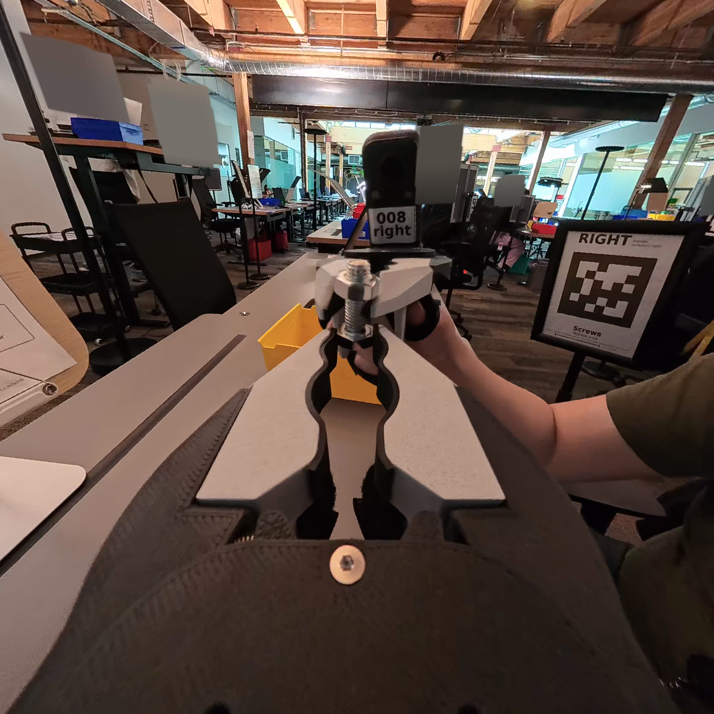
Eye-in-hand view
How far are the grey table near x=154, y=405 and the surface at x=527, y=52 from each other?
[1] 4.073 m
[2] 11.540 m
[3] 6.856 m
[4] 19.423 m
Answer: 3
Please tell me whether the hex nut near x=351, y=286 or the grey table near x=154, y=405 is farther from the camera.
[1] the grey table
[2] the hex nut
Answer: 1
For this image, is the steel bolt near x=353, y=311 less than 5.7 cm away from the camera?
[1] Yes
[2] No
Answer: 2
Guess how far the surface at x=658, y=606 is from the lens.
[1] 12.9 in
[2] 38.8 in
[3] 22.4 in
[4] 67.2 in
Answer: 1
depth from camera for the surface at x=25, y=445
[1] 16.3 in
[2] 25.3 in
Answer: 1
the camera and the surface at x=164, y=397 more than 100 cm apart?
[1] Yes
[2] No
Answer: 2
